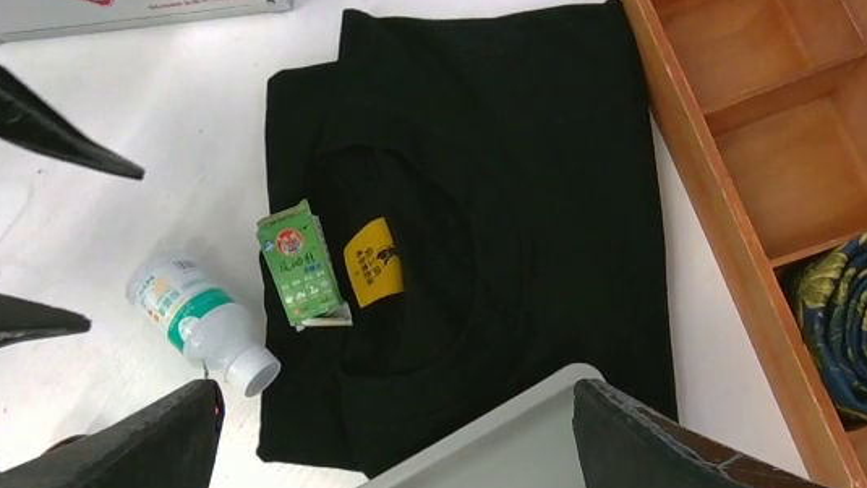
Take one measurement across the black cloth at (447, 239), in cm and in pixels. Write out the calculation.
Real size ≈ 18.7 cm
Endpoints: (329, 245), (662, 230)
Apparent size = √((662 − 329)² + (245 − 230)²) = 333 px
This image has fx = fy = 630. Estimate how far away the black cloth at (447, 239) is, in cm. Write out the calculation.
Distance = focal length × real size / apparent size = 630 × 18.7 / 333 = 35.4 cm
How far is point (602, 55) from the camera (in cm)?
35.0
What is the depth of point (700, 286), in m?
0.349
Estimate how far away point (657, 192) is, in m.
0.343
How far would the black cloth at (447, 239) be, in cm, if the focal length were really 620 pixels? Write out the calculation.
Distance = focal length × real size / apparent size = 620 × 18.7 / 333 = 34.8 cm
